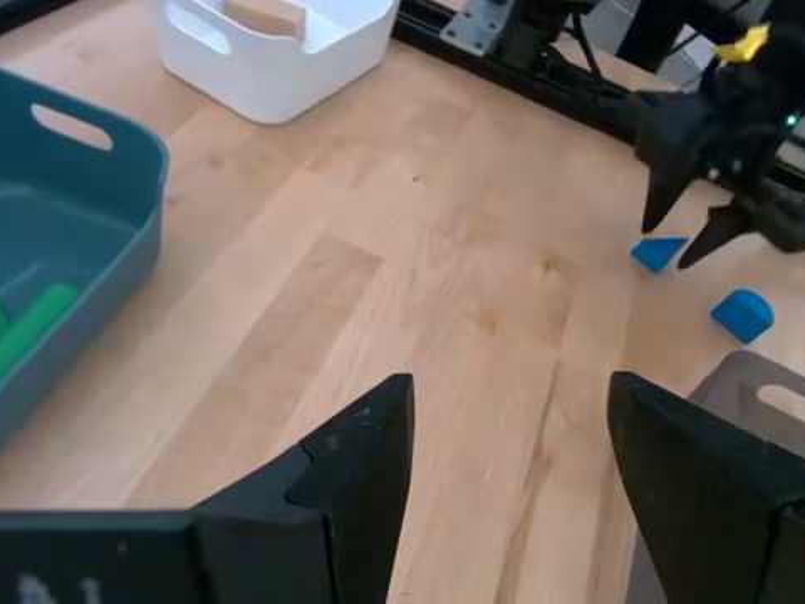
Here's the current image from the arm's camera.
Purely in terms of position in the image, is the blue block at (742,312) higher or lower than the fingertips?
Higher
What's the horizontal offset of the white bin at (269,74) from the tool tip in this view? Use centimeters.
Left by 14.9 cm
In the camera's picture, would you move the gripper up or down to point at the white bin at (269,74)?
Up
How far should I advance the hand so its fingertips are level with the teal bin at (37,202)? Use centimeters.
23.7 cm
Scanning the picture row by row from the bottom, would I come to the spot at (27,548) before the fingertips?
Yes
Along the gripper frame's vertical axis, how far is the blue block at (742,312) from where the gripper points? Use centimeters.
Down by 9.4 cm
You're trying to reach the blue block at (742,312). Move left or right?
Right
